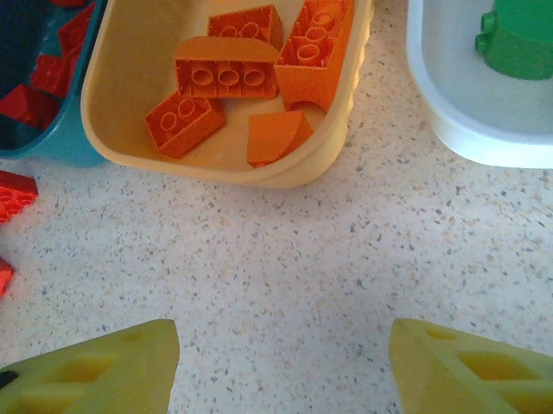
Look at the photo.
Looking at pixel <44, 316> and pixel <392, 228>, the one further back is pixel <44, 316>.
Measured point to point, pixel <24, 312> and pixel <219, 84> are 248 millimetres apart.
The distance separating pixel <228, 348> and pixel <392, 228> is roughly 126 millimetres.
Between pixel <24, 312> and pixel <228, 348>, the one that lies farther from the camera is pixel <24, 312>.
